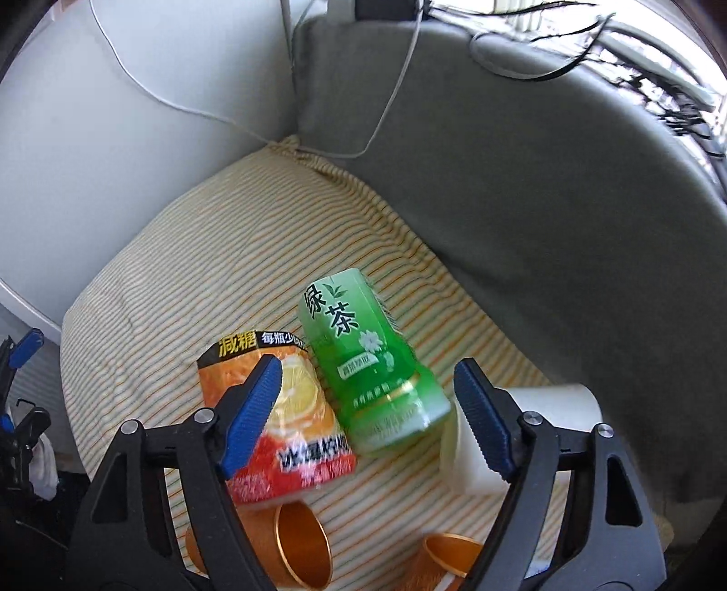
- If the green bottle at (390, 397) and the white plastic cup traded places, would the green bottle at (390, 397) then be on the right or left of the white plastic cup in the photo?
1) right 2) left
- 1
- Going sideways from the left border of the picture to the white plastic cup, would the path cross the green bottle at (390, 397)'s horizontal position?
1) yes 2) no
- 1
